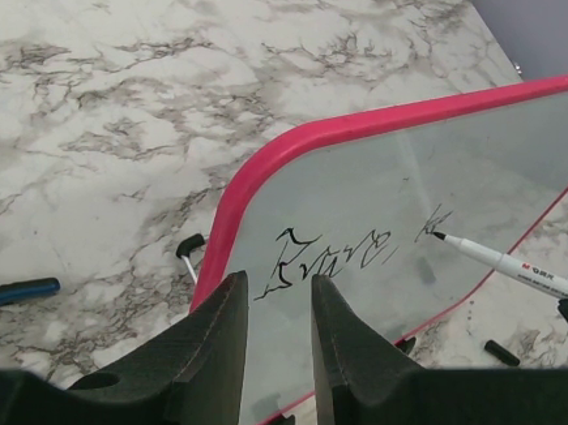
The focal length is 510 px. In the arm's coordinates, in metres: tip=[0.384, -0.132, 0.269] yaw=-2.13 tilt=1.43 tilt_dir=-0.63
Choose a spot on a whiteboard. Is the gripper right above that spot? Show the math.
Whiteboard: at (342, 198)
Where the gripper would land: (123, 422)
Gap right in the picture ~ 0.023 m
Gap up in the picture ~ 0.037 m
Picture right, in the arm's axes = (cos(yaw), sin(yaw)) = (cos(-2.13), sin(-2.13)) = (-0.531, -0.848)
Picture up, in the arm's axes = (-sin(yaw), cos(yaw)) = (0.848, -0.531)
Move = gap right * picture right + gap up * picture up = 0.023 * (-0.531, -0.848) + 0.037 * (0.848, -0.531) = (0.019, -0.039) m
Target = tip + move = (0.384, -0.132) + (0.019, -0.039) = (0.403, -0.171) m
Length of the move = sqrt(0.019**2 + (-0.039)**2) = 0.043 m
Lined up (within 0.02 m)? 0.043 >= 0.02, so no
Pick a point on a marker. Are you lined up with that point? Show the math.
Marker: at (539, 279)
Where the gripper would land: (123, 422)
Gap right in the picture ~ 0.150 m
Gap up in the picture ~ 0.042 m
Picture right, in the arm's axes = (cos(yaw), sin(yaw)) = (cos(-2.13), sin(-2.13)) = (-0.531, -0.848)
Picture up, in the arm's axes = (-sin(yaw), cos(yaw)) = (0.848, -0.531)
Move = gap right * picture right + gap up * picture up = 0.150 * (-0.531, -0.848) + 0.042 * (0.848, -0.531) = (-0.044, -0.150) m
Target = tip + move = (0.384, -0.132) + (-0.044, -0.150) = (0.340, -0.282) m
Length of the move = sqrt((-0.044)**2 + (-0.150)**2) = 0.156 m
Lined up (within 0.02 m)? 0.156 >= 0.02, so no
